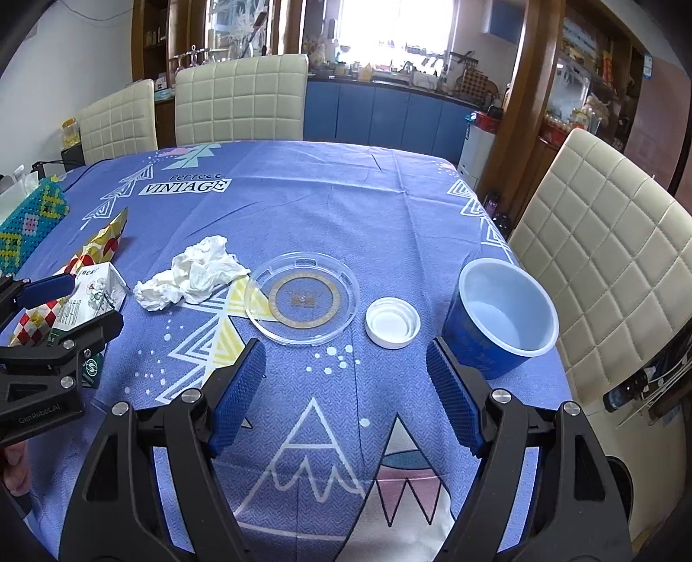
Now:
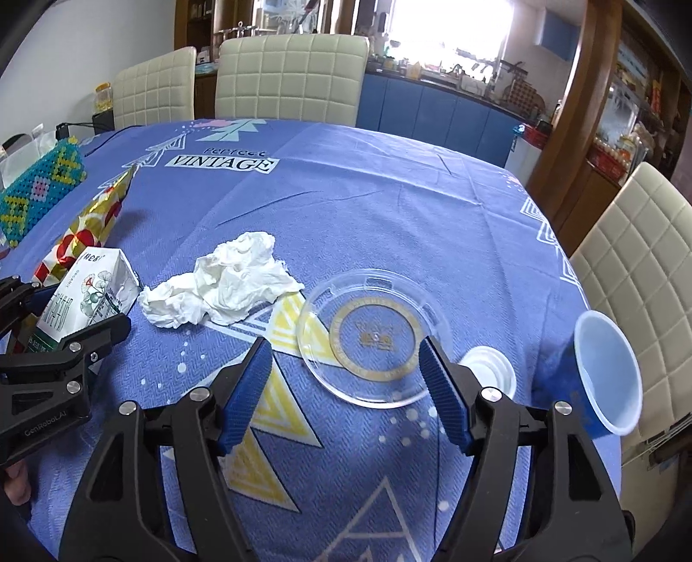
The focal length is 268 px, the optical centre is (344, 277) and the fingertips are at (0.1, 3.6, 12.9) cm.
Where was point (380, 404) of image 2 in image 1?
[306, 344]
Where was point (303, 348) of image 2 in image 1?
[250, 312]
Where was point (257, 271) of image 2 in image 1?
[216, 263]
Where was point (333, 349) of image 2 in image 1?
[271, 310]
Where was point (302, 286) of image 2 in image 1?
[248, 271]
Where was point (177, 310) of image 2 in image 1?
[162, 294]
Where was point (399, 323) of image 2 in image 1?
[321, 288]
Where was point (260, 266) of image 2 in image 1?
[218, 260]
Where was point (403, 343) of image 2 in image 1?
[323, 301]
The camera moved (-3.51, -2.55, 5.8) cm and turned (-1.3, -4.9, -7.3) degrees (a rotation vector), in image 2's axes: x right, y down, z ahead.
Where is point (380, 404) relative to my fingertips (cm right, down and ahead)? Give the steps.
Same point in image 1: (306, 344)
Lens distortion: too large to triangulate
Depth by eye ≈ 12.6 cm
Right of the camera ≈ 1.8 cm
Down from the camera ≈ 6.5 cm
Offset = (right, down, depth) − fingertips = (1.8, 6.5, 12.6) − (0.1, 3.6, 12.9) = (1.7, 2.9, -0.3) cm
Between the fingers? no
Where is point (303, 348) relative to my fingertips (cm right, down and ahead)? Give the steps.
Same point in image 1: (250, 312)
Lens distortion: small
Corrected for the turn = (250, 312) rotated by (1.3, 4.9, 7.3) degrees = (272, 295)
Shift in y = 295 − 348 = -53 px
Pixels from centre = 295 − 277 = 18 px
Depth = (focal length × move down − pixels from centre × move ahead) ÷ shift = (268 × (-2.55) − 18 × 5.8) ÷ (-53) = (-683.4 − 104.4) ÷ (-53) = -787.8 ÷ (-53) = 14.9 cm
Right of the camera ≈ -2.4 cm
Down from the camera ≈ 4.1 cm
Offset = (right, down, depth) − fingertips = (-2.4, 4.1, 14.9) − (0.1, 3.6, 12.9) = (-2.5, 0.5, 2.0) cm
Between the fingers? no
